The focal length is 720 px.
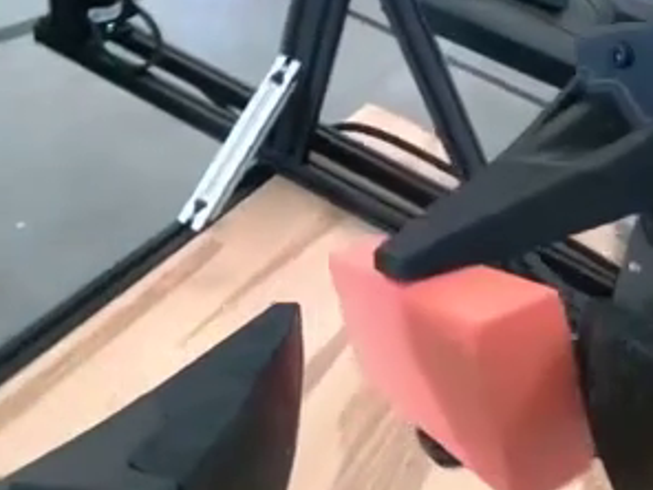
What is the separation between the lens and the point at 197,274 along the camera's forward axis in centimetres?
52.2

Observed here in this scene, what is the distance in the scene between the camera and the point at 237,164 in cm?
56.1

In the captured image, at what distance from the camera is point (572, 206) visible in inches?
4.87

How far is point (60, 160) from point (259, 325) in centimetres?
188.9

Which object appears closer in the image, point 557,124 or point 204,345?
point 557,124

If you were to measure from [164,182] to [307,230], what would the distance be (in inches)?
54.09

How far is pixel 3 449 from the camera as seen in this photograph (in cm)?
39.4

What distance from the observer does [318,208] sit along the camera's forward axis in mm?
612

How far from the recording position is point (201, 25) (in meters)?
2.672

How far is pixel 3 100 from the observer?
198.3cm

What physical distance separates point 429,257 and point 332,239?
0.462 m

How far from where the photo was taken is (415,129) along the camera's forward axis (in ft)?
2.377

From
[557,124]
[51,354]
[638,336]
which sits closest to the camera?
[638,336]

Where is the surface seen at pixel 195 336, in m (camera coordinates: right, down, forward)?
(-0.085, 0.059, 0.479)

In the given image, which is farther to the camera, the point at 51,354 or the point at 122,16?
the point at 122,16

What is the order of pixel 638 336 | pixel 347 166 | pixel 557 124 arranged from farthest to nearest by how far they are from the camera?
pixel 347 166 > pixel 557 124 > pixel 638 336

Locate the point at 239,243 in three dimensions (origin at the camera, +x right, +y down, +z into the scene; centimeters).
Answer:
(-6.6, -0.1, 55.8)

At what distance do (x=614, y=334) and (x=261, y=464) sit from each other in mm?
47

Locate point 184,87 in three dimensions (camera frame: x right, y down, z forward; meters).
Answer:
(-0.136, -0.153, 0.695)

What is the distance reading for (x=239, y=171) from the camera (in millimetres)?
568

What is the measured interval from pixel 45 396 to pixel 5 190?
4.744ft

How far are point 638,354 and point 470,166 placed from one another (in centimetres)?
46.9
